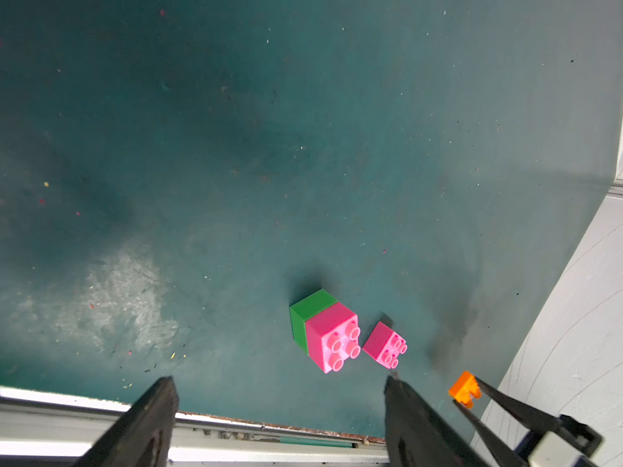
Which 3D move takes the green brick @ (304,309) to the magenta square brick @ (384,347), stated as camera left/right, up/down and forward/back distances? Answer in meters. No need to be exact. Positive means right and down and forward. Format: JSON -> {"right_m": 0.08, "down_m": 0.05, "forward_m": 0.07}
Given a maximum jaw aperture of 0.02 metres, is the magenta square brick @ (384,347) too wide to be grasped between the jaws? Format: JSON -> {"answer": true}
